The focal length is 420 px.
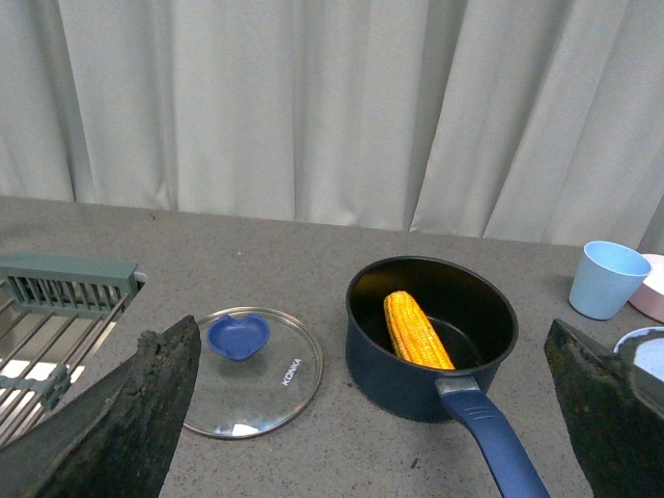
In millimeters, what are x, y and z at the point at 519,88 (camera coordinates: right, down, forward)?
(270, -240, 591)

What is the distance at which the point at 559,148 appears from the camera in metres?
0.609

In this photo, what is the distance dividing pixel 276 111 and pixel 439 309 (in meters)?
0.367

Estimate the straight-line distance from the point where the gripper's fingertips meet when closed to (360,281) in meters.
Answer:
0.353

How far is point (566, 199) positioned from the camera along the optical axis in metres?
0.676

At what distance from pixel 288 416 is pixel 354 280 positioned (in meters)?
0.150

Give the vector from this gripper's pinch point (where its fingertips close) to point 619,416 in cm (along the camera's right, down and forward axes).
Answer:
(4.3, 1.1, -2.7)

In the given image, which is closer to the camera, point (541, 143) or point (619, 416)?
point (619, 416)

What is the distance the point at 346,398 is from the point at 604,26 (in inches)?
22.08

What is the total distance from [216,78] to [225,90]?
0.021 metres

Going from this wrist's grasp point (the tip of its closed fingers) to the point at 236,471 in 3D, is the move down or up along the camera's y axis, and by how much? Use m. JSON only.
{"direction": "down", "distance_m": 0.167}

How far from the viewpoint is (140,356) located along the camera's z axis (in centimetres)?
8.0

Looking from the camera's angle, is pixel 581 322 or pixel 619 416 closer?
pixel 619 416

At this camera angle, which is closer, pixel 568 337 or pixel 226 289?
pixel 568 337

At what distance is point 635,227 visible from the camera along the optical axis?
0.687m

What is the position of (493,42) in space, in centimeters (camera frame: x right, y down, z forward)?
(21.1, -27.8, 53.4)

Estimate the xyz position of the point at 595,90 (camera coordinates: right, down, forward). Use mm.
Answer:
(363, -227, 565)

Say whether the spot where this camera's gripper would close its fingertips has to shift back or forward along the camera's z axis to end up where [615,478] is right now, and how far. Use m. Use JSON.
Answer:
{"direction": "back", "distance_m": 0.025}

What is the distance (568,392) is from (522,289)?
0.562 meters

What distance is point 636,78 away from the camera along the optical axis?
56.6cm

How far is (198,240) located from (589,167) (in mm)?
626

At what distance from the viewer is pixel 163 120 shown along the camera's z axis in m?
0.658

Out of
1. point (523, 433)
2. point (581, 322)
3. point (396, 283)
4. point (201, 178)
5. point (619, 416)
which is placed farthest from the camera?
point (201, 178)

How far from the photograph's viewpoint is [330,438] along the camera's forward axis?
1.260ft

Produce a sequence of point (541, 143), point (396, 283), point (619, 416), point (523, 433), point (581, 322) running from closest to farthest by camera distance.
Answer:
point (619, 416)
point (523, 433)
point (396, 283)
point (581, 322)
point (541, 143)

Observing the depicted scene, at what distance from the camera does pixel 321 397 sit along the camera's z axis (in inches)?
16.60

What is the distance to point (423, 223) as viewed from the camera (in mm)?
705
